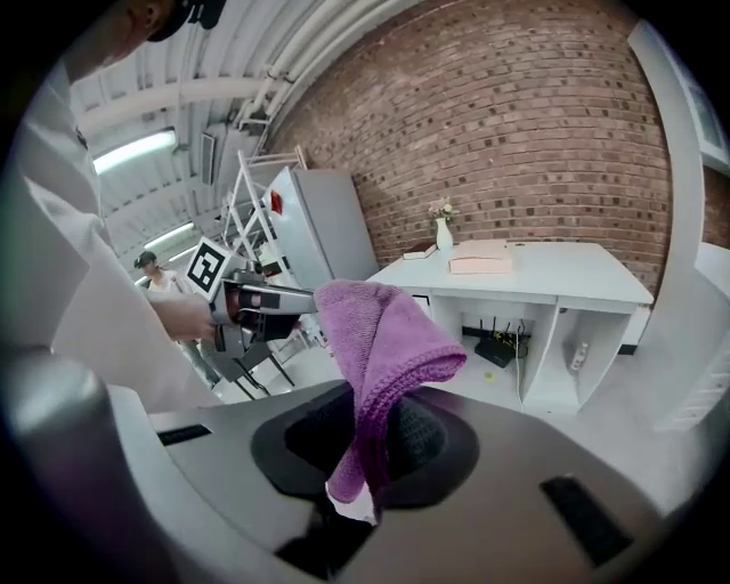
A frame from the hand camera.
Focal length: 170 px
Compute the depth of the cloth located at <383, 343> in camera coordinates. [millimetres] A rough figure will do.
Approximately 97 mm.
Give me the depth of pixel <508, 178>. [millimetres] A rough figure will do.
Approximately 698 mm.
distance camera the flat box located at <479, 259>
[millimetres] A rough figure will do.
Approximately 605 mm.
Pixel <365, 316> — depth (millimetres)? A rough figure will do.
Approximately 108 mm.
